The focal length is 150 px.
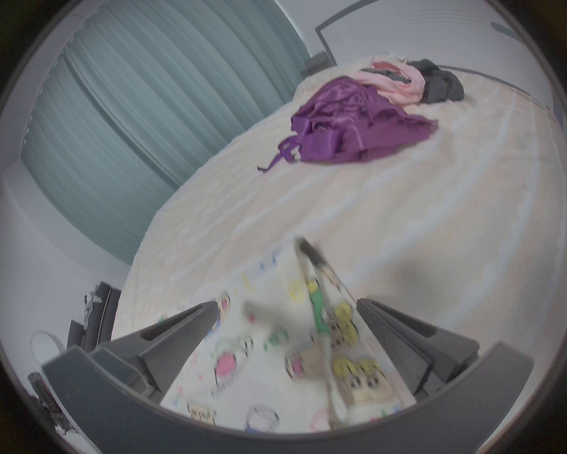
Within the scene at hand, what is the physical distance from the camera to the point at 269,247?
0.616 ft

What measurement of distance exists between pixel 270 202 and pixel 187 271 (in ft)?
0.682

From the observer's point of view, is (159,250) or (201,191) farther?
(201,191)

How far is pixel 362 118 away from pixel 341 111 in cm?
6.9

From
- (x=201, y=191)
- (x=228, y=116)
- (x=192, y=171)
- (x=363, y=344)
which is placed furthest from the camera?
(x=192, y=171)

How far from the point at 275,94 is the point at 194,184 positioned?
1.045m

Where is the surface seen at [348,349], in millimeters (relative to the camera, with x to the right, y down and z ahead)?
(47, 87, 87)

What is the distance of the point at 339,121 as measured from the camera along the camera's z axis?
0.197 metres

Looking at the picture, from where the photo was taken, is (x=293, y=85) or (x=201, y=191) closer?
(x=201, y=191)

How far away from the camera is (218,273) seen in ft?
0.690

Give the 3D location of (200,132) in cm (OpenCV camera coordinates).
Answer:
(-71.1, -80.8, 108.4)

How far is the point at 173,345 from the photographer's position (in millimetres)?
47

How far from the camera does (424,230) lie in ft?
0.350

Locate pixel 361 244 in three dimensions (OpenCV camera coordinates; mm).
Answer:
(74, 16, 134)

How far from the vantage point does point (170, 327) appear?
0.169 feet

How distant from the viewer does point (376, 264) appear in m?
0.117

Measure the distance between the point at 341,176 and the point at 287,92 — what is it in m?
1.535

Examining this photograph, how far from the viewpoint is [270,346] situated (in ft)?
0.318

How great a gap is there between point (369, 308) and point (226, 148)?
1.058 meters

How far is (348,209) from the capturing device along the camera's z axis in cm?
16.2

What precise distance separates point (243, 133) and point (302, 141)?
2.815 ft

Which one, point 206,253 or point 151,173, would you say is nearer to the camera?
point 206,253

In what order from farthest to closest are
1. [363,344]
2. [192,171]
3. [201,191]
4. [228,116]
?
[192,171], [228,116], [201,191], [363,344]
